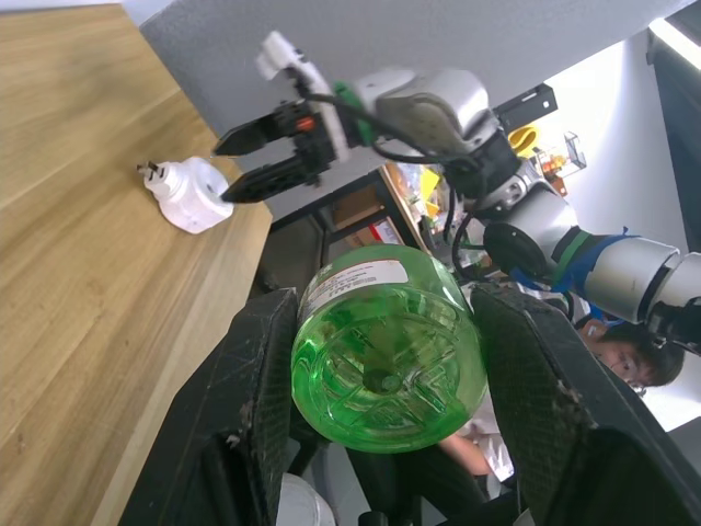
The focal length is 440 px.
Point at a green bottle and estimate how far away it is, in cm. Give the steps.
Pixel: (390, 377)
Opposite edges: (383, 246), (392, 452)
Apparent size = √((392 - 383)² + (452 - 246)²) = 206 px
Real size ≈ 4.8 cm
Distance from the camera = focal length × real size / apparent size = 440 × 4.8 / 206 = 10.3 cm
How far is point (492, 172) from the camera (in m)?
0.348
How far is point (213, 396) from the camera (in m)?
0.062
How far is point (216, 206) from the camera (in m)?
0.392
